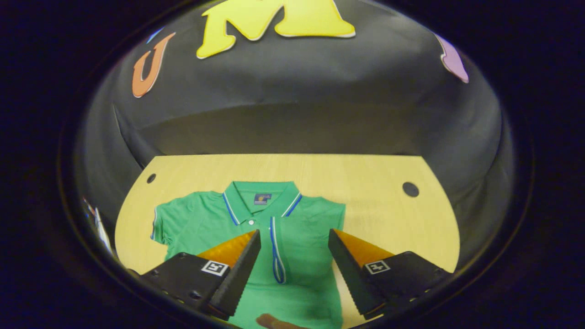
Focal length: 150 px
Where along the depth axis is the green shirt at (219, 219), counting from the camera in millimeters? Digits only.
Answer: 261
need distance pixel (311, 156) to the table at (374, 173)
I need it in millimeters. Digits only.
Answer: 190
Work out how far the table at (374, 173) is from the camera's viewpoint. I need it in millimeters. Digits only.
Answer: 356
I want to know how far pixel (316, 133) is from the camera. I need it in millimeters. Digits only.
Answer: 346
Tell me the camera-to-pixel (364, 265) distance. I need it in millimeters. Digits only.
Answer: 65
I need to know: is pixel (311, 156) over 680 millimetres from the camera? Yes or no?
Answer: no
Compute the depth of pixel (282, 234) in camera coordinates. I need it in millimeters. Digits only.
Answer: 244
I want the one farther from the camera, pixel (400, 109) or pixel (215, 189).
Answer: pixel (215, 189)
